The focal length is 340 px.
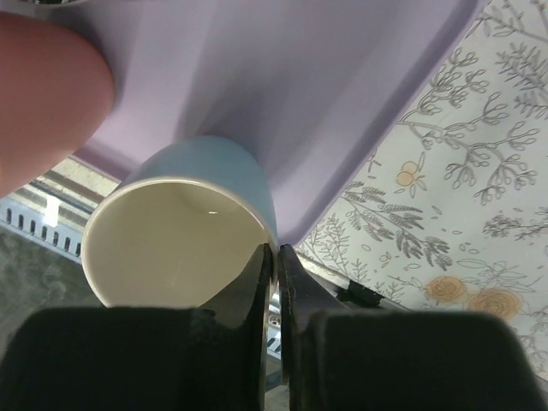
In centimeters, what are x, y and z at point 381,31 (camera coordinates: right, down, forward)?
(5.5, -9.4, 17.5)

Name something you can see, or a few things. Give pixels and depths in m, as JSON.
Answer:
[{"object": "pale blue cup", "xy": [171, 248], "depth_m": 0.191}]

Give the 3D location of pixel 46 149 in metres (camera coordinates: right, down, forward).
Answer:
(-0.112, -0.029, 0.161)

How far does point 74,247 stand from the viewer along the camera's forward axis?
11.93 inches

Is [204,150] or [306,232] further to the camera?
[306,232]

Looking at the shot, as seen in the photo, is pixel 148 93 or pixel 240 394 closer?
pixel 240 394

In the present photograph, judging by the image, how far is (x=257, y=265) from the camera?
0.368ft

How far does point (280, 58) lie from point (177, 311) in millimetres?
185

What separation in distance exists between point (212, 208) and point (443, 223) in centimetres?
16.0

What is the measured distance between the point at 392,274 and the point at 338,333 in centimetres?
24.8

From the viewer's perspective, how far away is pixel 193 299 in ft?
0.568

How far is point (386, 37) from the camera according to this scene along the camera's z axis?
6.93 inches

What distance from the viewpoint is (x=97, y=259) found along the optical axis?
14.2cm

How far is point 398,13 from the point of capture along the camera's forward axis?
0.556 ft

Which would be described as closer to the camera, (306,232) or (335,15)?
(335,15)

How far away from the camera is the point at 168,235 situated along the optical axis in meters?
0.194

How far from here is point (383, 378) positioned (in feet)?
0.096
